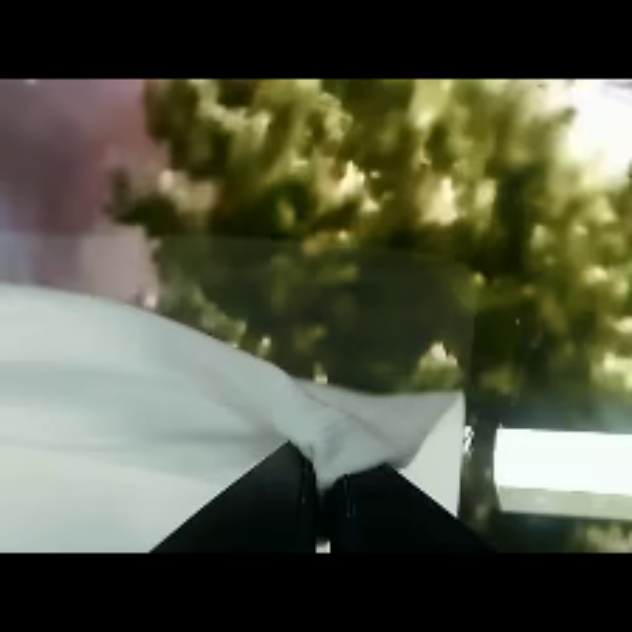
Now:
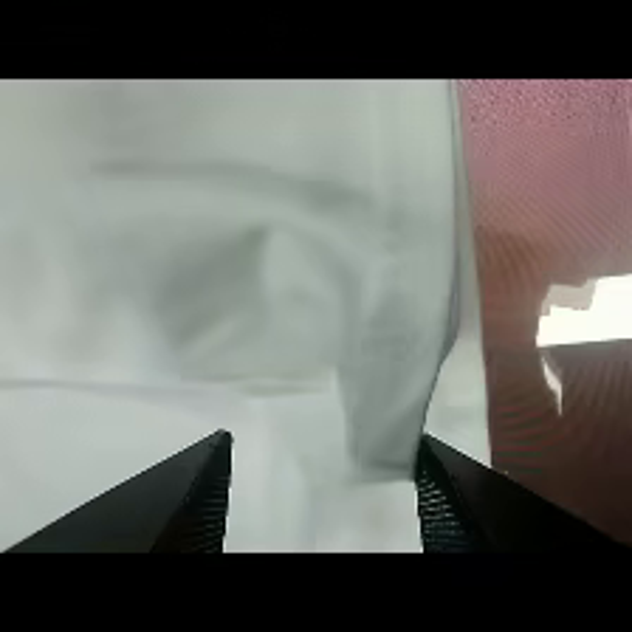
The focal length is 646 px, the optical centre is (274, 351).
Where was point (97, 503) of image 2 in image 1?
on the gripper
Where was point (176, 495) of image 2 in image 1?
on the gripper
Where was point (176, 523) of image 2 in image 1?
on the gripper
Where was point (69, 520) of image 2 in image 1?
on the gripper
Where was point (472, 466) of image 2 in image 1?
on the gripper
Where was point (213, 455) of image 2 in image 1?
on the gripper
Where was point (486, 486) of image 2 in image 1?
on the gripper
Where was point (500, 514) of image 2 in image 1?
on the gripper
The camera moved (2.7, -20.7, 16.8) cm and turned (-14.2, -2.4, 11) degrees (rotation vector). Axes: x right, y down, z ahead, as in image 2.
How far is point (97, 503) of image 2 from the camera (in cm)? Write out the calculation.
Same point in image 1: it moves with the camera, so can't triangulate
Estimated depth ≈ 11.6 cm
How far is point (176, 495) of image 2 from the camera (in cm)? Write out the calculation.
Same point in image 1: it moves with the camera, so can't triangulate
Estimated depth ≈ 12.3 cm
